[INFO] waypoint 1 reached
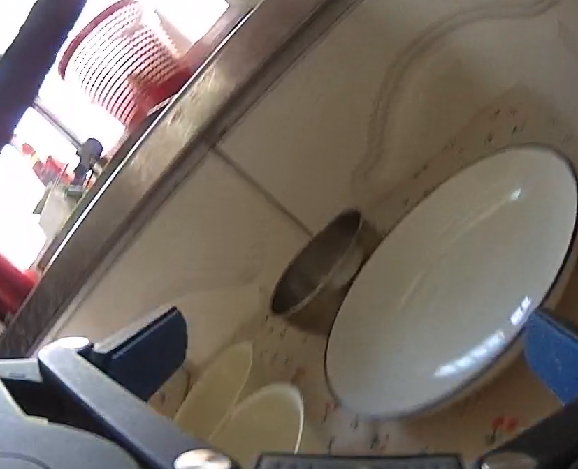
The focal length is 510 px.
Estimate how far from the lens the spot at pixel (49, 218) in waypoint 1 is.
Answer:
854 mm
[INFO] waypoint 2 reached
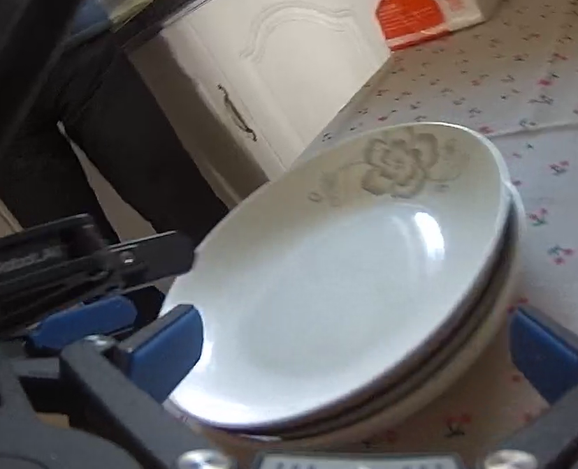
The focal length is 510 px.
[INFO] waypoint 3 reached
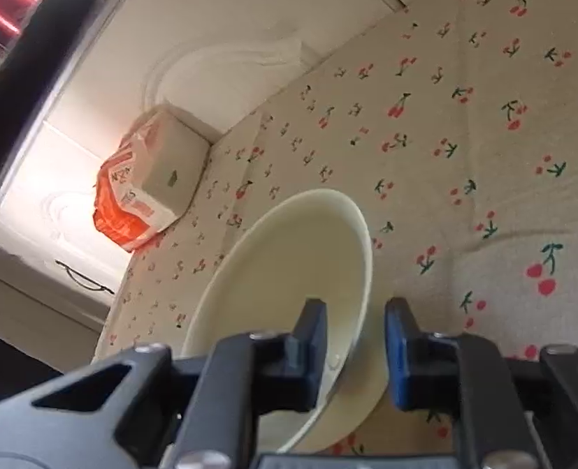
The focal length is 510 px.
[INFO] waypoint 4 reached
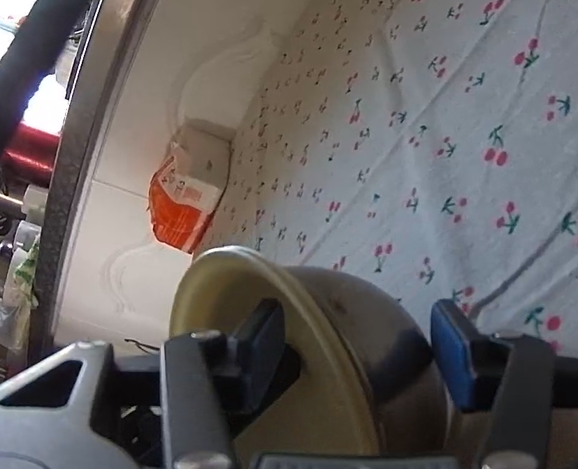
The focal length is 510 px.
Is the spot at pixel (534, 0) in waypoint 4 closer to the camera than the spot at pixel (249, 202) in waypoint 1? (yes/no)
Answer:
yes
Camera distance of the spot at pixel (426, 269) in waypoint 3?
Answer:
178 mm
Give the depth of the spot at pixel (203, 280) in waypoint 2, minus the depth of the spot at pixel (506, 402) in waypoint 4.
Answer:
173 mm
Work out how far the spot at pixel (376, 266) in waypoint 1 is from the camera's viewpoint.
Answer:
317 mm
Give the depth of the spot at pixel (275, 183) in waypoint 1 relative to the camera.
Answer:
439 mm
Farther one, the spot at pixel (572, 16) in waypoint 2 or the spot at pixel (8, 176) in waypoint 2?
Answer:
the spot at pixel (8, 176) in waypoint 2
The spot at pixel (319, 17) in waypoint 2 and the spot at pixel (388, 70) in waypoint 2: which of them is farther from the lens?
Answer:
the spot at pixel (319, 17) in waypoint 2
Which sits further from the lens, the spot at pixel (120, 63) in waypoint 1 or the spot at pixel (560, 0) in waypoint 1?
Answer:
the spot at pixel (120, 63) in waypoint 1
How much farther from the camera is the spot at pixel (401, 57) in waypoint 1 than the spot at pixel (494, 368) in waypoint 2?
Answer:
218 mm
